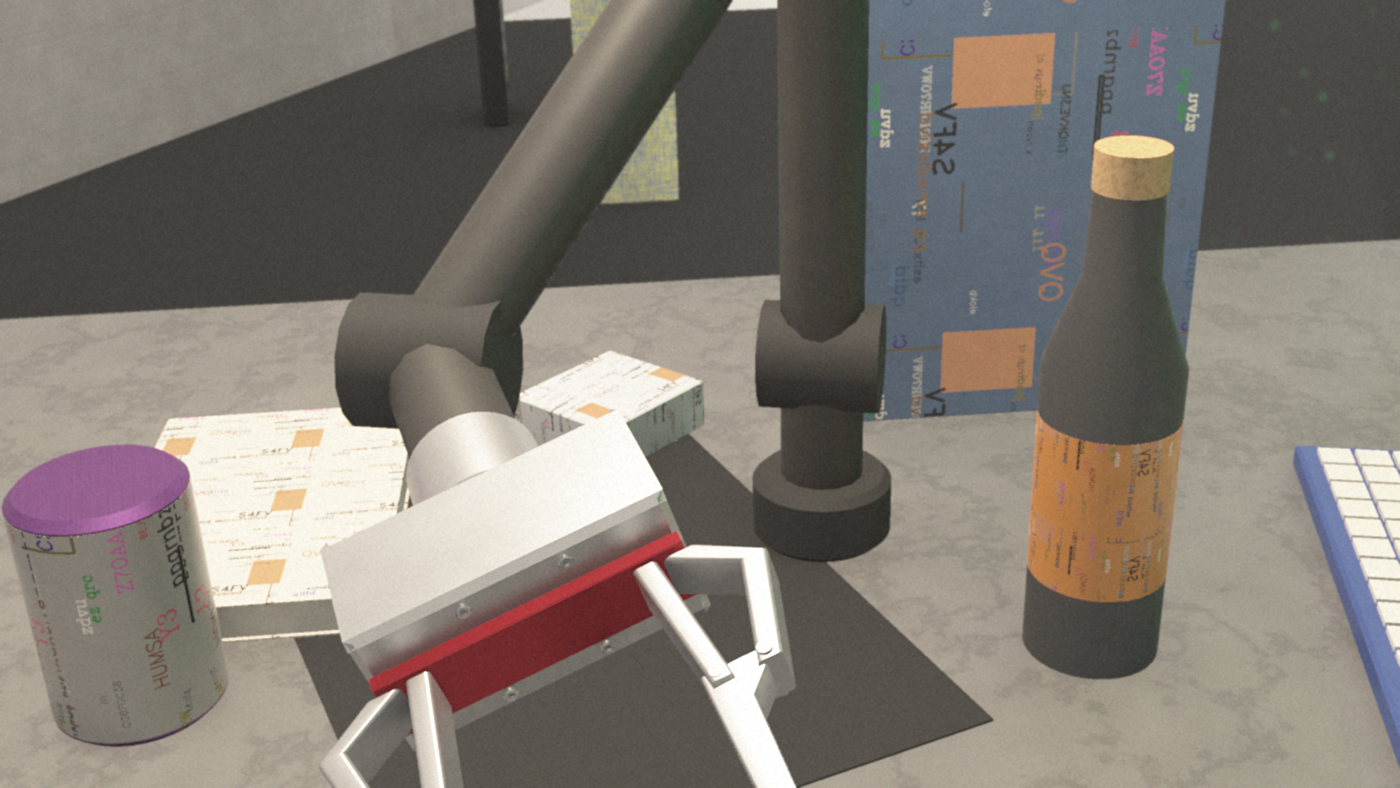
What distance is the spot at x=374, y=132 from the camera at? Approximately 392.5 centimeters.
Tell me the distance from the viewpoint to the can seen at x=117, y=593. It's roughly 63.0 centimeters from the lens.
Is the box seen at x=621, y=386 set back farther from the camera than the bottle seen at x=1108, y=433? yes
